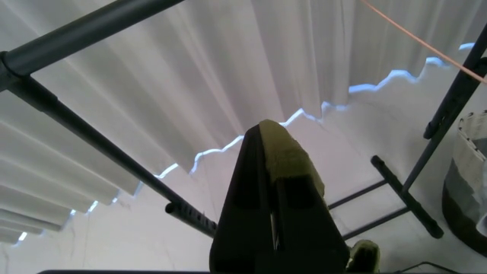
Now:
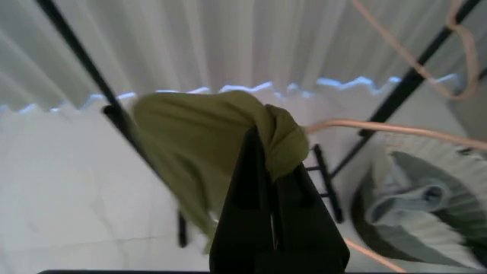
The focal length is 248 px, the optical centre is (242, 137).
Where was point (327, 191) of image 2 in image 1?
[406, 204]
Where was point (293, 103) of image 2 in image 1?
[331, 121]
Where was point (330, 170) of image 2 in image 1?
[402, 181]
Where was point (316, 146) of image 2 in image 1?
[375, 157]
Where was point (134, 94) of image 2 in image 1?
[178, 165]
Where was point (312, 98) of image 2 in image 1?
[349, 110]
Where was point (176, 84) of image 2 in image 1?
[213, 141]
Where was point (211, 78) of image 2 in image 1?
[243, 125]
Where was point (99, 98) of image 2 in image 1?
hidden
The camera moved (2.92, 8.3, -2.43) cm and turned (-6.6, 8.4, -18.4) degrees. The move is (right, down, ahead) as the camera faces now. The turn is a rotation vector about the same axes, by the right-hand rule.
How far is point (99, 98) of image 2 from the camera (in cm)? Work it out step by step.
In image 1: hidden, so can't triangulate
Depth ≈ 145.9 cm
